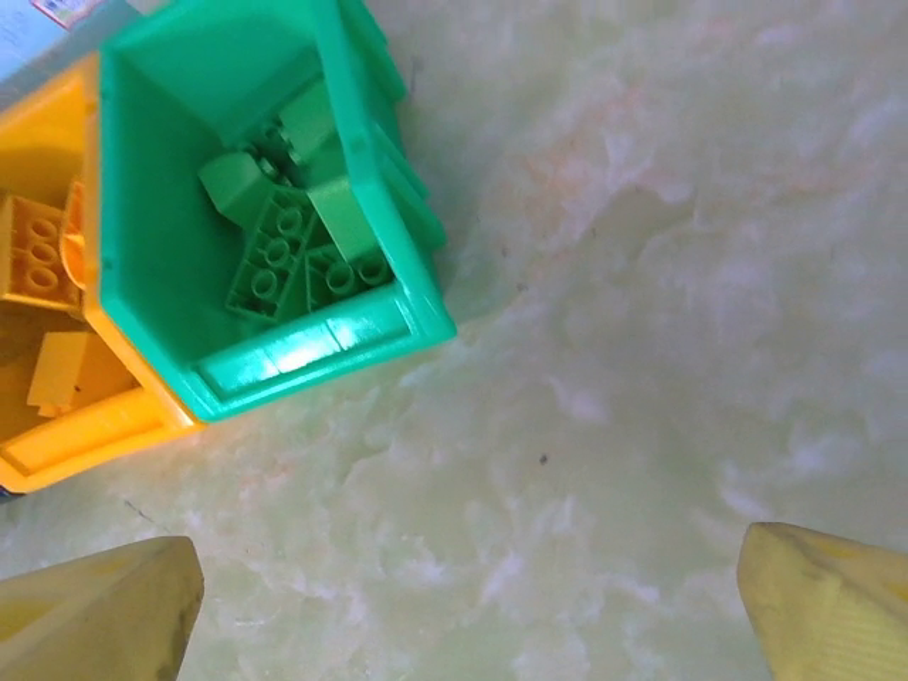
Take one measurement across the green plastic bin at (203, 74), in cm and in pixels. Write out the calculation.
Real size: about 12.5 cm
Edges: (101, 236), (403, 154)
Size in pixels = sqrt((403 - 101)^2 + (236 - 154)^2) = 313 px
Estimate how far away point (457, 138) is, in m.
0.268
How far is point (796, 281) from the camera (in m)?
0.198
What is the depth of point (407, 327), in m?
0.210
